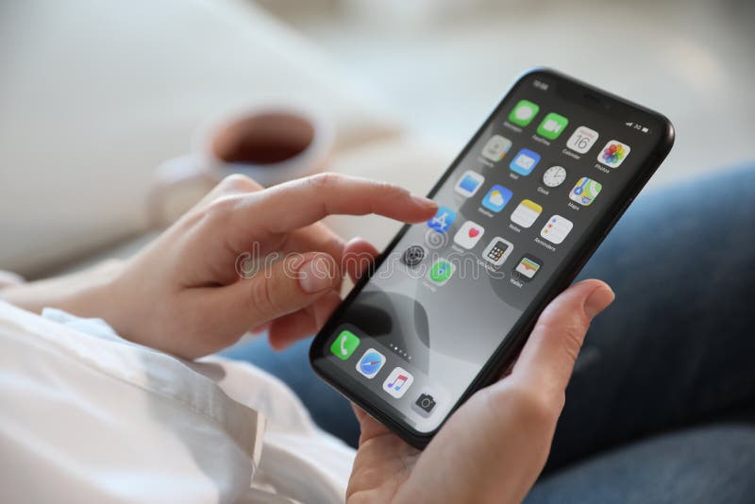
<question>The black smartphone at [488, 250] width?
a. 6.0 cm b. 14.3 cm c. 9.3 cm</question>
<answer>a.</answer>
<question>Tell me how long the black smartphone at [488, 250] is, end to end.
a. 27.6 cm b. 49.4 cm c. 15.4 cm d. 88.6 cm</question>
<answer>c.</answer>
<question>Compute the real length of the white coffee cup at [245, 155].
a. 9.4 cm b. 2.8 cm c. 4.2 cm d. 6.2 cm</question>
<answer>a.</answer>
<question>Checking: how far is the black smartphone at [488, 250] from the white coffee cup at [245, 155]?
a. 3.5 cm b. 5.8 cm c. 9.5 cm d. 15.7 cm</question>
<answer>d.</answer>
